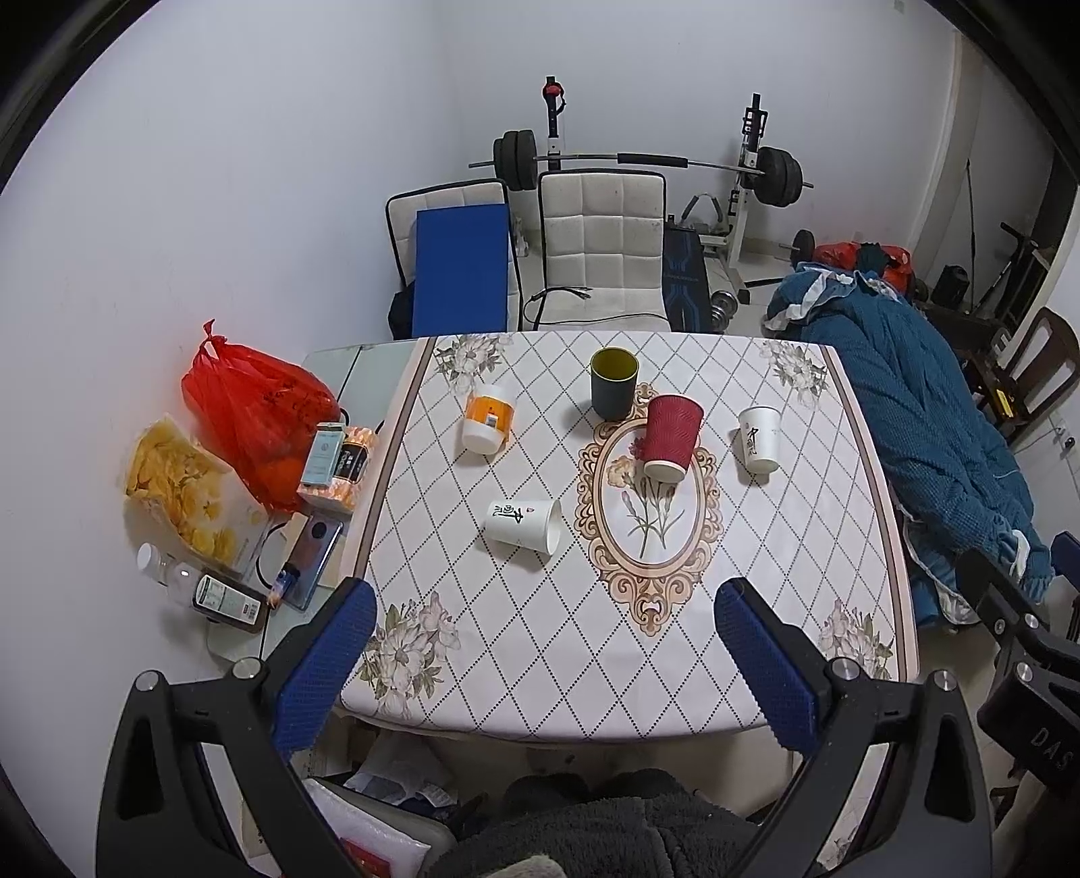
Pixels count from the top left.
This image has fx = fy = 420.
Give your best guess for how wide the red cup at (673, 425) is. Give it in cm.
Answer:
7 cm.
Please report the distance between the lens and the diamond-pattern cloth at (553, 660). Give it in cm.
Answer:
47 cm.
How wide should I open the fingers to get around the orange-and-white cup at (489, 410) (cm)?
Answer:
7 cm.
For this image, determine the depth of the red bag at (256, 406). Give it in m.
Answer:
0.53 m.
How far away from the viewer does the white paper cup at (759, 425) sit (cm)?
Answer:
55 cm.
